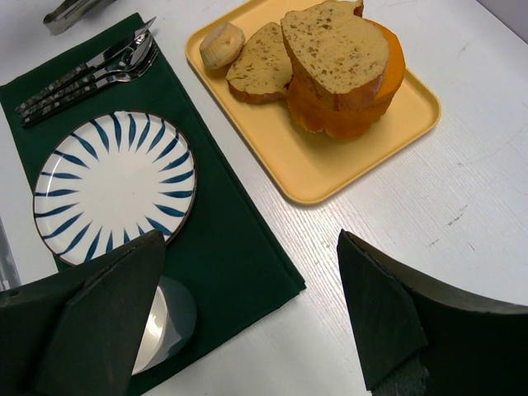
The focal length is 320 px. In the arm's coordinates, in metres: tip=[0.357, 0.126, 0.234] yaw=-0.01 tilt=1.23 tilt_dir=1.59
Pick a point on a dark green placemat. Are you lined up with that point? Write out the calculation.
Dark green placemat: at (224, 255)
Going straight down, the gripper lands at: (273, 283)
Gap right in the image ≈ -0.053 m
Gap up in the image ≈ 0.030 m
Image right, in the arm's axes = (cos(yaw), sin(yaw)) = (cos(-0.01), sin(-0.01)) = (1.000, -0.010)
Image up, in the arm's axes = (-sin(yaw), cos(yaw)) = (0.010, 1.000)
Move = gap right * image right + gap up * image up = -0.053 * (1.000, -0.010) + 0.030 * (0.010, 1.000) = (-0.053, 0.031) m
Goal = tip + move = (0.357, 0.126) + (-0.053, 0.031) = (0.304, 0.157) m
Distance to move = sqrt((-0.053)^2 + 0.031^2) = 0.061 m
Lined up (within 0.02 m)? 0.061 >= 0.02, so no
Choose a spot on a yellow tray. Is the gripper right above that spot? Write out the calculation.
Yellow tray: at (310, 167)
Going straight down, the gripper lands at: (273, 283)
Gap right in the image ≈ 0.045 m
Gap up in the image ≈ 0.137 m
Image right, in the arm's axes = (cos(yaw), sin(yaw)) = (cos(-0.01), sin(-0.01)) = (1.000, -0.010)
Image up, in the arm's axes = (-sin(yaw), cos(yaw)) = (0.010, 1.000)
Move = gap right * image right + gap up * image up = 0.045 * (1.000, -0.010) + 0.137 * (0.010, 1.000) = (0.046, 0.137) m
Goal = tip + move = (0.357, 0.126) + (0.046, 0.137) = (0.403, 0.263) m
Distance to move = sqrt(0.046^2 + 0.137^2) = 0.145 m
Lined up (within 0.02 m)? 0.145 >= 0.02, so no
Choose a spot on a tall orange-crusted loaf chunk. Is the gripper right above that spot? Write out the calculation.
Tall orange-crusted loaf chunk: at (312, 115)
Going straight down, the gripper lands at: (273, 283)
Gap right in the image ≈ 0.046 m
Gap up in the image ≈ 0.181 m
Image right, in the arm's axes = (cos(yaw), sin(yaw)) = (cos(-0.01), sin(-0.01)) = (1.000, -0.010)
Image up, in the arm's axes = (-sin(yaw), cos(yaw)) = (0.010, 1.000)
Move = gap right * image right + gap up * image up = 0.046 * (1.000, -0.010) + 0.181 * (0.010, 1.000) = (0.048, 0.181) m
Goal = tip + move = (0.357, 0.126) + (0.048, 0.181) = (0.405, 0.307) m
Distance to move = sqrt(0.048^2 + 0.181^2) = 0.187 m
Lined up (within 0.02 m)? 0.187 >= 0.02, so no
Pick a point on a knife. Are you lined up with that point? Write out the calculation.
Knife: at (100, 59)
Going straight down, the gripper lands at: (273, 283)
Gap right in the image ≈ -0.247 m
Gap up in the image ≈ 0.310 m
Image right, in the arm's axes = (cos(yaw), sin(yaw)) = (cos(-0.01), sin(-0.01)) = (1.000, -0.010)
Image up, in the arm's axes = (-sin(yaw), cos(yaw)) = (0.010, 1.000)
Move = gap right * image right + gap up * image up = -0.247 * (1.000, -0.010) + 0.310 * (0.010, 1.000) = (-0.244, 0.312) m
Goal = tip + move = (0.357, 0.126) + (-0.244, 0.312) = (0.113, 0.438) m
Distance to move = sqrt((-0.244)^2 + 0.312^2) = 0.396 m
Lined up (within 0.02 m)? 0.396 >= 0.02, so no
